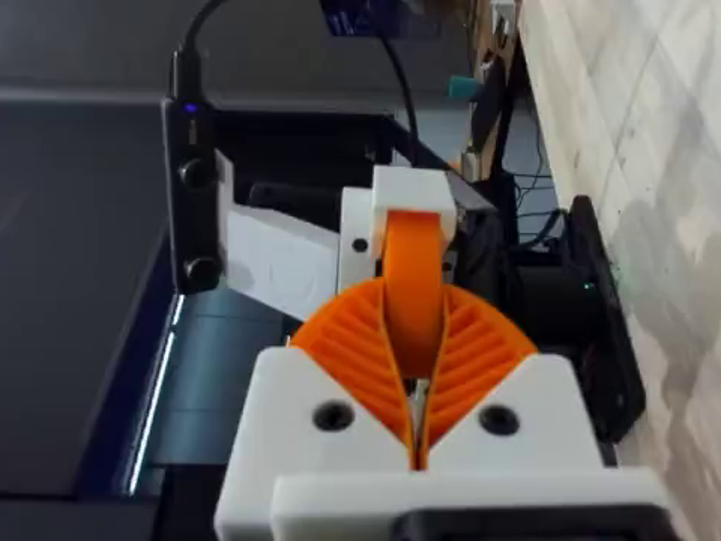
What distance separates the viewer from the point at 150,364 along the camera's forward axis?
2.771 metres

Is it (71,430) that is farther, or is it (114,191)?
(114,191)

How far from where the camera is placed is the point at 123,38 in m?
2.699

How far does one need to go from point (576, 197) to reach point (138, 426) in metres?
2.695

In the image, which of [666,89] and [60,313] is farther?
[60,313]

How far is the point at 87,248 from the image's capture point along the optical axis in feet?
8.962

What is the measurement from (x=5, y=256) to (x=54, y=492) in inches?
44.92

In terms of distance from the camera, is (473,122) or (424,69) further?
(424,69)

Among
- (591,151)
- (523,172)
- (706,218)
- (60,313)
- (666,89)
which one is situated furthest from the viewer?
(60,313)

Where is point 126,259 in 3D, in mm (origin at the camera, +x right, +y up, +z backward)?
(-1107, 55, -2705)

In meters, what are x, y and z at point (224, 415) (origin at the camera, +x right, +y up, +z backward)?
(-0.698, -0.751, -2.912)

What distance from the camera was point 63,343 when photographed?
2.569 meters

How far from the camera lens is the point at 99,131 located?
2962 millimetres

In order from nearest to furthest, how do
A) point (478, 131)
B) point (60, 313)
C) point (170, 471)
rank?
point (478, 131) → point (170, 471) → point (60, 313)

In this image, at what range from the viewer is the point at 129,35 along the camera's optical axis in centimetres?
268.2

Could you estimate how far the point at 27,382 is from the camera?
8.242ft

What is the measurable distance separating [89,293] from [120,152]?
0.763 meters

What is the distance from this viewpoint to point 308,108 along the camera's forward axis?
2.988m

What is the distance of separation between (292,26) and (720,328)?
2673 millimetres

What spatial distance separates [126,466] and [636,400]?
108.27 inches

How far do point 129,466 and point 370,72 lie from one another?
2223mm

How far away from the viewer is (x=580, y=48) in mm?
486

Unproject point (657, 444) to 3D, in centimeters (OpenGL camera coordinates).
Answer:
(18.1, -10.6, -32.4)
